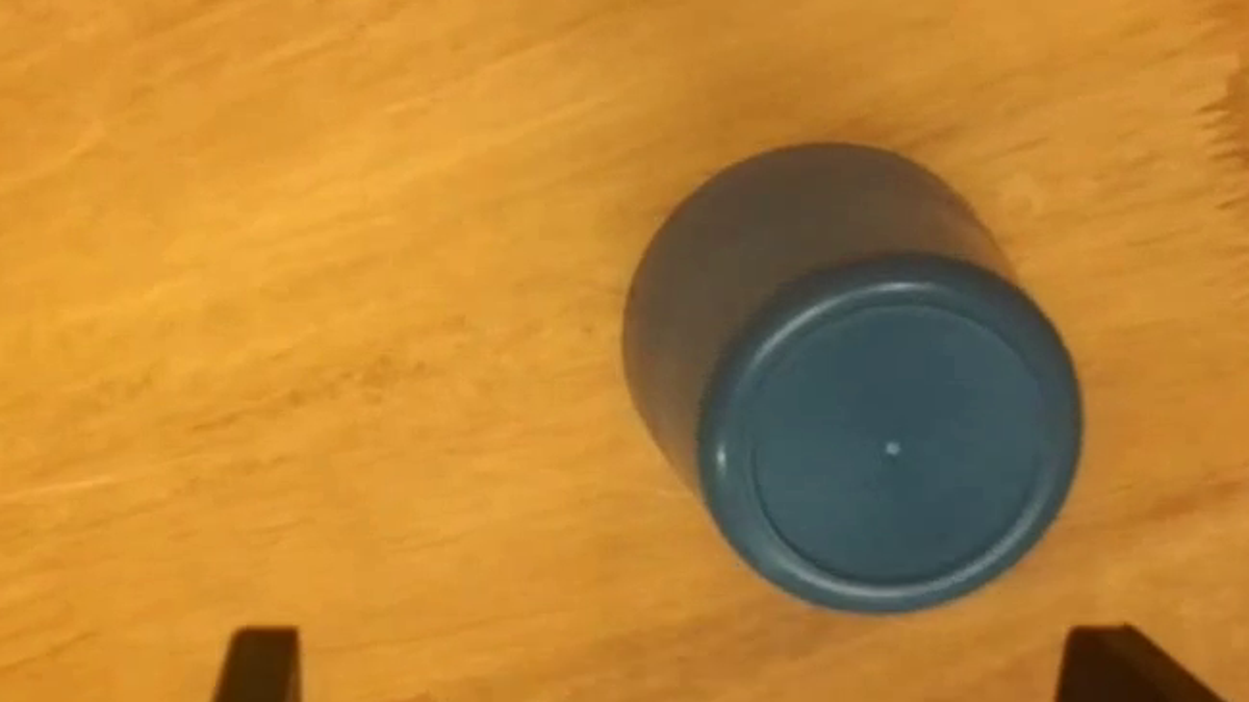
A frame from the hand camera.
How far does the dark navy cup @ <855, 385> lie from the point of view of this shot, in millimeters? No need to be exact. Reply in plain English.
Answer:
Approximately 207 mm.
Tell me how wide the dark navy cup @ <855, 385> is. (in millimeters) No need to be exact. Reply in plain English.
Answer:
Roughly 55 mm.
